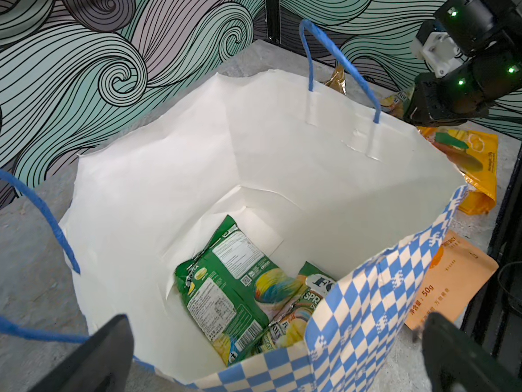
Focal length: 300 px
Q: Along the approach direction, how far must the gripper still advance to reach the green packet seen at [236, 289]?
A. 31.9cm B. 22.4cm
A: B. 22.4cm
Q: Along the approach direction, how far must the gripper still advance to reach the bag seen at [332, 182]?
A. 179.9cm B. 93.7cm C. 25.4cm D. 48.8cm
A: C. 25.4cm
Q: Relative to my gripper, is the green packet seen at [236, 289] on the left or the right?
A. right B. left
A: B. left
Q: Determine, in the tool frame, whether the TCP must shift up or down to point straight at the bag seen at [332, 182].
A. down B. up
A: A. down
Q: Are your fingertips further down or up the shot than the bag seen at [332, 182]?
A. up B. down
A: B. down
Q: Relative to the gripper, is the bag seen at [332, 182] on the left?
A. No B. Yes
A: A. No
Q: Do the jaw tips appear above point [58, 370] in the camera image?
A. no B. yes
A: B. yes
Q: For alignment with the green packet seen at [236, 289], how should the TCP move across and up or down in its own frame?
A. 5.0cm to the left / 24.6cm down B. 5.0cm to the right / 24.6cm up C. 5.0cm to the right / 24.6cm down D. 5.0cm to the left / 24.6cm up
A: A. 5.0cm to the left / 24.6cm down
